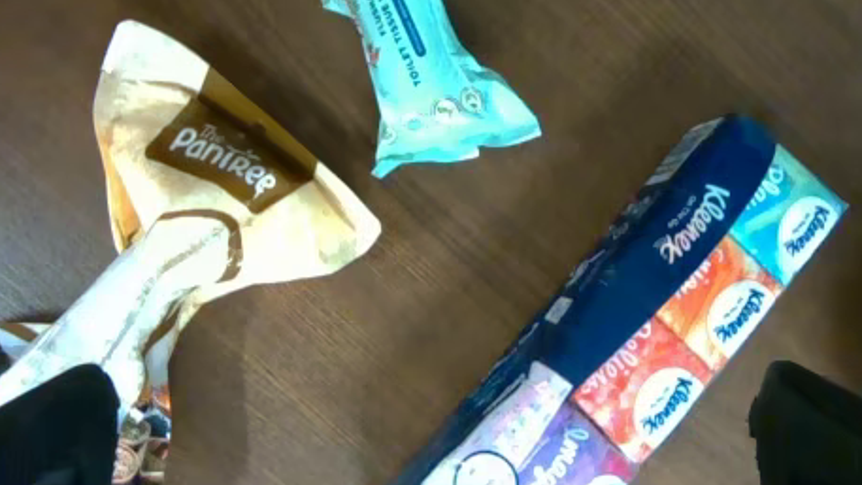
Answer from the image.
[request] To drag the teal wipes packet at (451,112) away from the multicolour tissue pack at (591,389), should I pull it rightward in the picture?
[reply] no
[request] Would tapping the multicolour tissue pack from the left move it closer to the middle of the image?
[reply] no
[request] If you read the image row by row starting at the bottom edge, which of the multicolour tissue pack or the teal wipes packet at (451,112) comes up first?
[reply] the multicolour tissue pack
